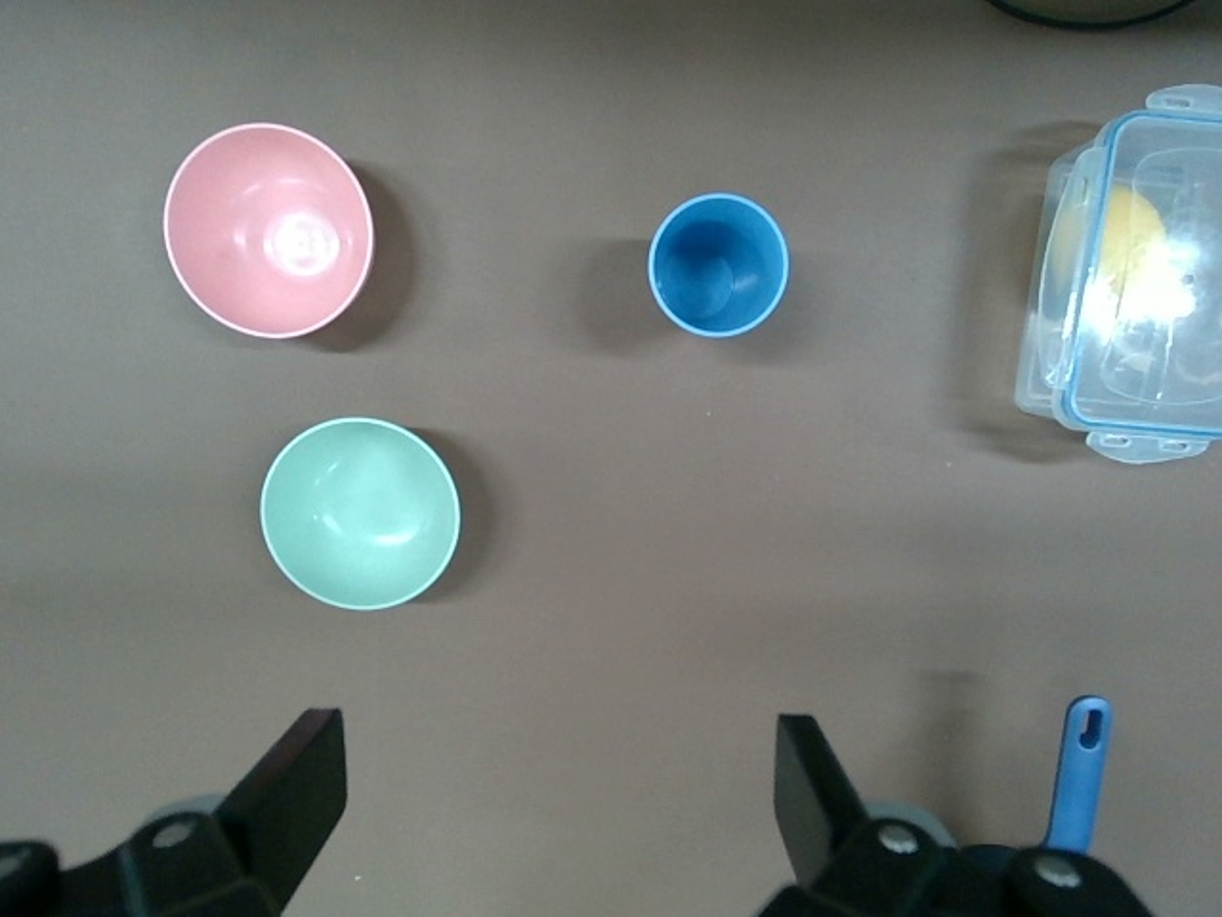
[request] From which side should air be blown at the green bowl seen at (358, 507) to move it toward the photo's middle, left or right?
[reply] left
[request] Suppose the robot wants the green bowl seen at (358, 507) to leave its view as fast as possible. Should it rotate the camera right or left?
[reply] right
